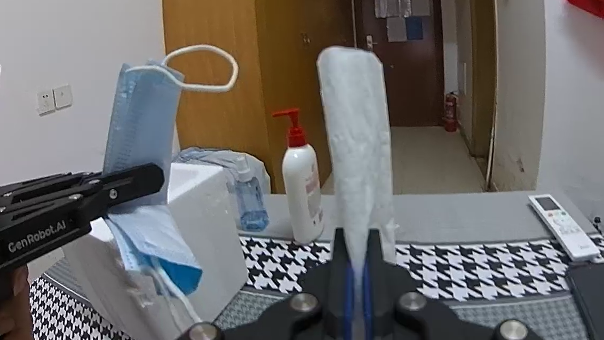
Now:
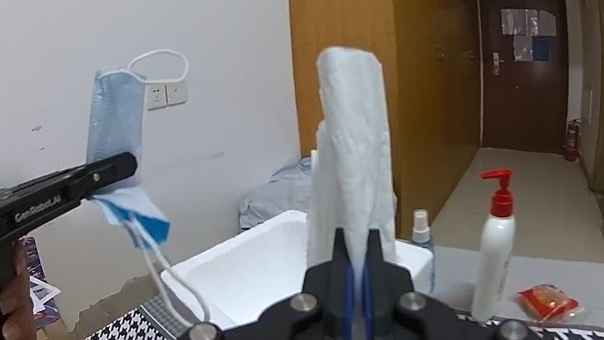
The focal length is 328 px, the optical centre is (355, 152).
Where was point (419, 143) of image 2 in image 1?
[288, 124]
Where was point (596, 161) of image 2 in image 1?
[473, 128]
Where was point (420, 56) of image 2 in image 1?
[284, 42]
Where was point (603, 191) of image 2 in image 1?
[483, 154]
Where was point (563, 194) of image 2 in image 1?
[443, 161]
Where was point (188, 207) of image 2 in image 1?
hidden
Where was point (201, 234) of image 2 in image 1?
hidden
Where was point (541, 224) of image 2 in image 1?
[421, 190]
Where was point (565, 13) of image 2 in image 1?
out of view
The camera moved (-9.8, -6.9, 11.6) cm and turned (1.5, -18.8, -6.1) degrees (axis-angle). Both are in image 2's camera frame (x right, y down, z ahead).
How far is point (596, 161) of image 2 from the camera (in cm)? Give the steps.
In image 1: (473, 128)
Lens distortion: too large to triangulate
Estimated depth: about 221.1 cm
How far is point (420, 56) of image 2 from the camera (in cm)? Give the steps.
In image 1: (284, 42)
Lens distortion: too large to triangulate
Estimated depth: about 167.1 cm
